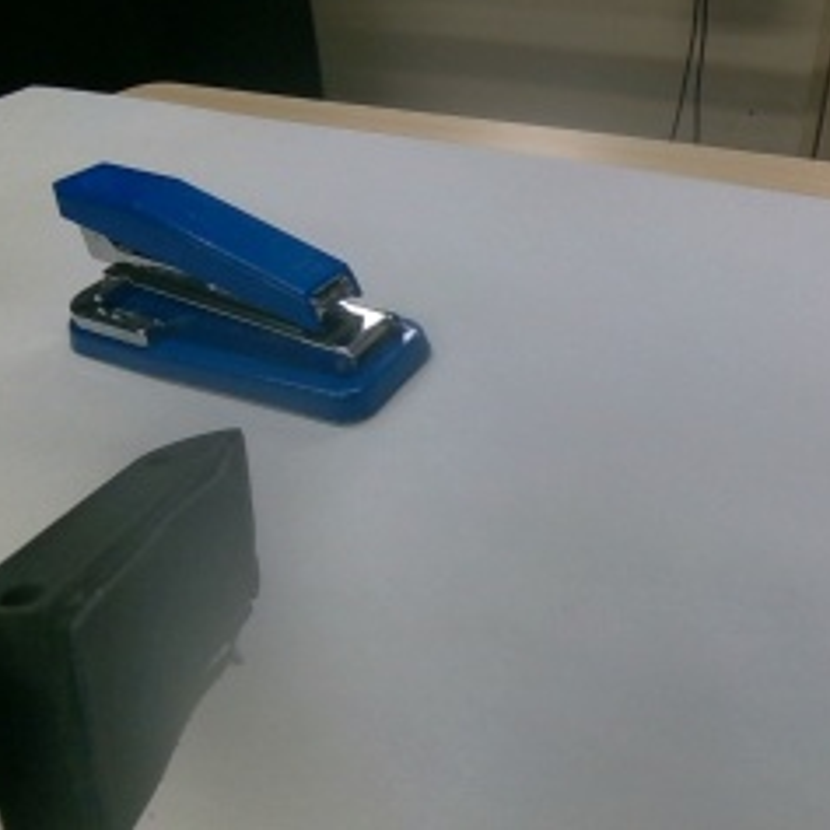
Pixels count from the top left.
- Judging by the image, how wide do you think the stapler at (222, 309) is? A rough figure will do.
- About 0.06 metres
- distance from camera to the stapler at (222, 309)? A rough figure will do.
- About 0.25 metres
